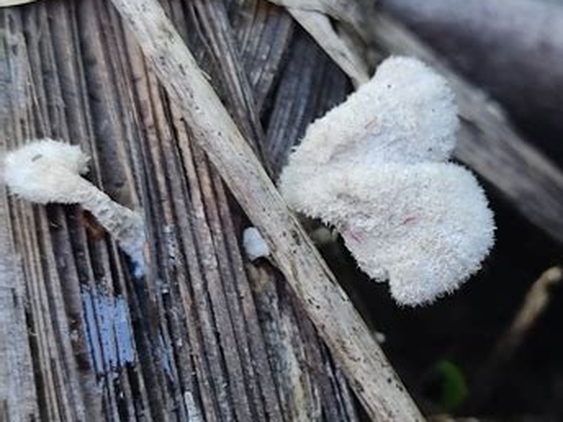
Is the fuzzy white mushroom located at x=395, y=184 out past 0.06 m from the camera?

Yes.

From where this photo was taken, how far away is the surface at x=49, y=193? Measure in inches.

4.8 in.

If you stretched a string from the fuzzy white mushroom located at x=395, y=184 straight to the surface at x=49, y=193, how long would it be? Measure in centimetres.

3.1 cm.

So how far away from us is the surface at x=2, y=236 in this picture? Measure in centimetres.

12.3 cm.

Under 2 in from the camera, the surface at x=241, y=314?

No.

